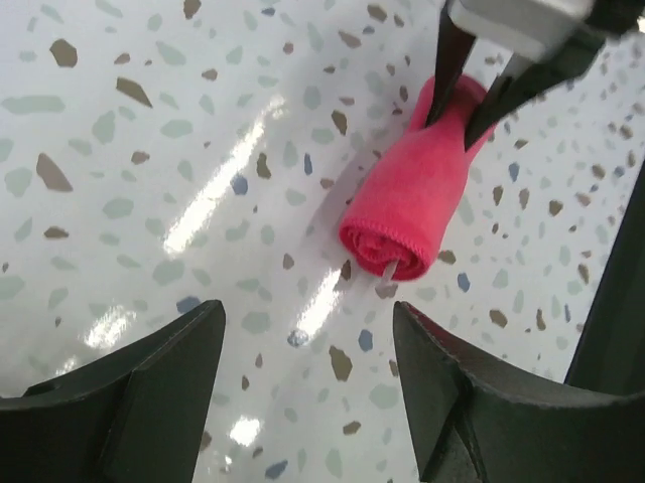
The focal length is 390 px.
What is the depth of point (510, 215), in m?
0.353
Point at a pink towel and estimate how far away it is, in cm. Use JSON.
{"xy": [397, 216], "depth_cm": 24.0}
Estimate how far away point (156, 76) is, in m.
0.265
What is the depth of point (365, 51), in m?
0.325
